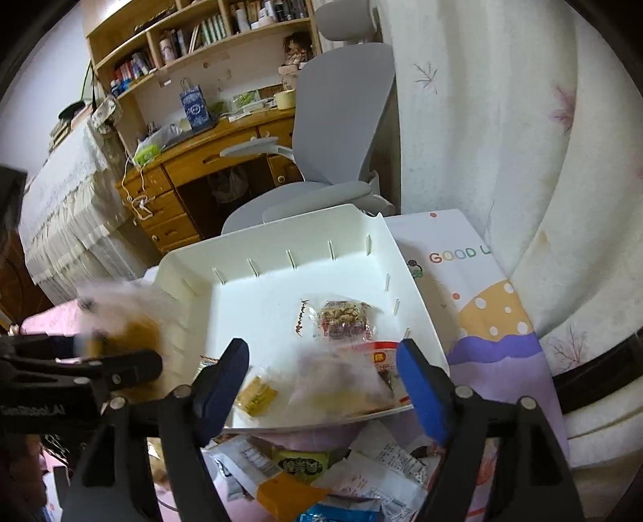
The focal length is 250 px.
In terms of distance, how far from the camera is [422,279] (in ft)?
1.033

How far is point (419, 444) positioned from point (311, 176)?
2.858 ft

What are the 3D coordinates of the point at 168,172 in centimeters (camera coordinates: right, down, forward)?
(-72.2, -49.0, 91.6)

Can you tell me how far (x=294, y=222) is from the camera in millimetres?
307

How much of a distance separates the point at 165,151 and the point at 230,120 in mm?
370

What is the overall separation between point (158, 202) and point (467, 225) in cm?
129.6

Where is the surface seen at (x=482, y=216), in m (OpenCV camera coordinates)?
(0.267, -0.100, 0.342)

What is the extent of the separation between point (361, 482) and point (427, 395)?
0.437ft

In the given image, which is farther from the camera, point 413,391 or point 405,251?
point 405,251

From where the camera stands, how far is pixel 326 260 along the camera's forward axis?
35.9 centimetres

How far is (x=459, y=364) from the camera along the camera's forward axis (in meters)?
0.233

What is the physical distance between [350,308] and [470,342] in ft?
0.501

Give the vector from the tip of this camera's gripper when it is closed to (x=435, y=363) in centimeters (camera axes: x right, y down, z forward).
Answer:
(8.9, 3.3, 4.4)

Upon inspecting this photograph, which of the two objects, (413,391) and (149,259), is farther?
(149,259)

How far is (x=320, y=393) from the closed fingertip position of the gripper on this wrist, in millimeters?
128

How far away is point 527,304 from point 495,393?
0.131 meters

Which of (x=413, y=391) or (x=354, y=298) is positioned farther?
(x=354, y=298)

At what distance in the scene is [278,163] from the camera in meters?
1.001

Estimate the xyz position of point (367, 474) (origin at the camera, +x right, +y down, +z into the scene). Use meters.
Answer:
(0.035, 0.156, 0.145)

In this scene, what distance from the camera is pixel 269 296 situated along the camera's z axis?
1.111 feet

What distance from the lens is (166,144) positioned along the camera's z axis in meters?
1.016

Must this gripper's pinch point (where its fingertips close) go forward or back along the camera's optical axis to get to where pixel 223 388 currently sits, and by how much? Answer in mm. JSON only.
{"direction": "back", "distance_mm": 47}

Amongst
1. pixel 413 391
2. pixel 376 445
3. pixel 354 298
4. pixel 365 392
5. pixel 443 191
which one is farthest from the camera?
pixel 443 191

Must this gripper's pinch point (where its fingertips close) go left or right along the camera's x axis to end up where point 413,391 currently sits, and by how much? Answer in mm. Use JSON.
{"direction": "right", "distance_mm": 37}

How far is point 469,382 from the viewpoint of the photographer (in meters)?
0.217

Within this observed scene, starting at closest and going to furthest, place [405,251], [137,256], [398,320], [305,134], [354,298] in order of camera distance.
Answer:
[398,320] < [354,298] < [405,251] < [305,134] < [137,256]

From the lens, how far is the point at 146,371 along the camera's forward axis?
104 mm
